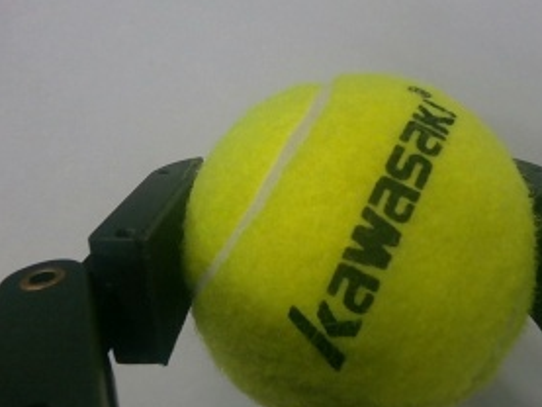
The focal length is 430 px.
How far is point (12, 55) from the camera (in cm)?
24.0
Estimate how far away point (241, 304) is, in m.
0.068
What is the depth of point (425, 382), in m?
0.067
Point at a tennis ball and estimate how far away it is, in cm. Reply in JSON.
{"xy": [359, 247], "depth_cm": 6.5}
